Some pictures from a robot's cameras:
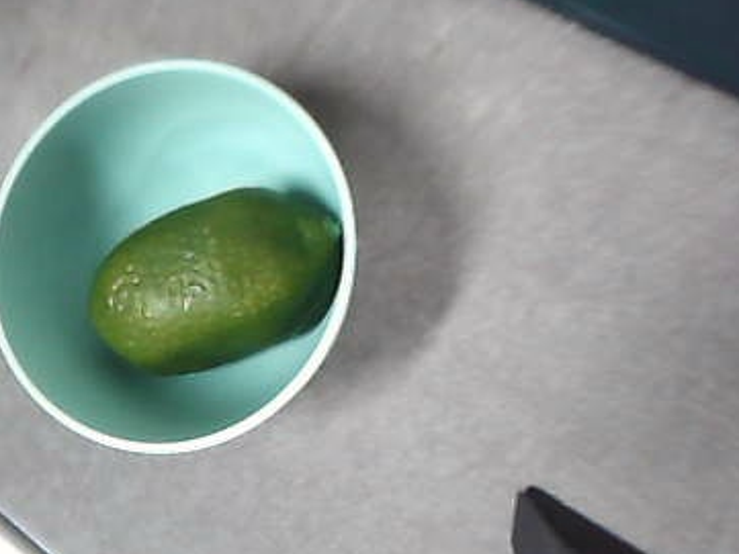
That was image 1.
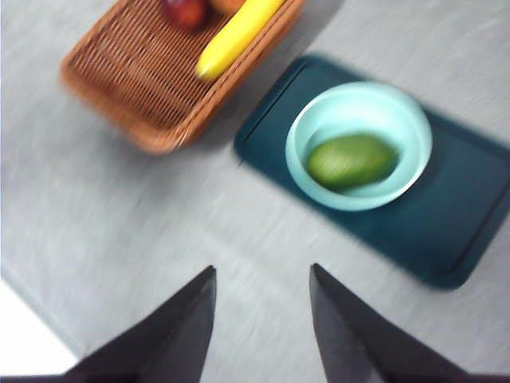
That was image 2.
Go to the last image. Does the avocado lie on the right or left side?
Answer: right
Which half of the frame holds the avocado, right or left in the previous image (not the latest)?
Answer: left
